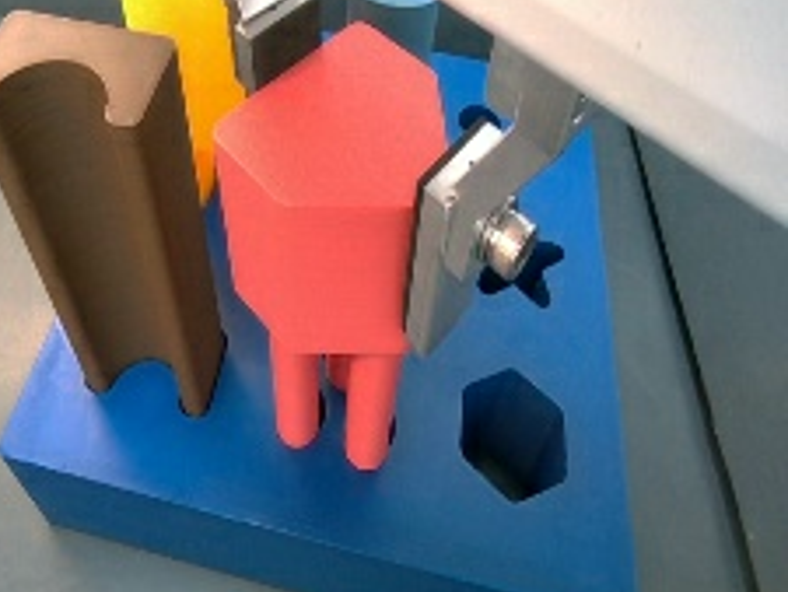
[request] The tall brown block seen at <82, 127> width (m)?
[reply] 0.052 metres
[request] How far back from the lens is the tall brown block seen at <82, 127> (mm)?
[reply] 150 millimetres
